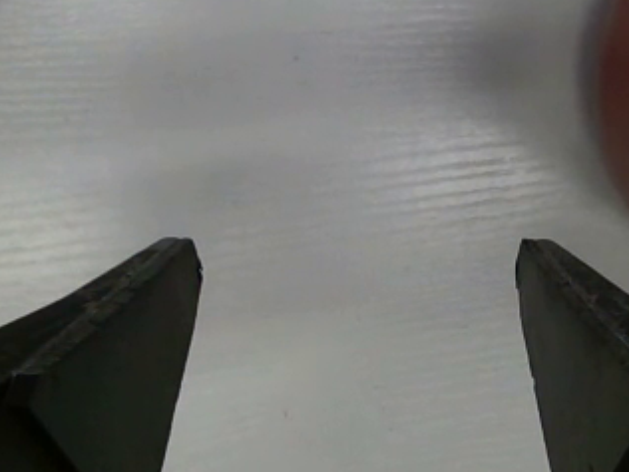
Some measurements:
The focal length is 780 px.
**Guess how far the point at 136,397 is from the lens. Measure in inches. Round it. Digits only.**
5

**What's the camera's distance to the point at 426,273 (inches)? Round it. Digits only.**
10

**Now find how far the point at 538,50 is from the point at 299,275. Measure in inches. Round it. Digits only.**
4

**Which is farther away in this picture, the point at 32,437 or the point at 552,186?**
point at 552,186

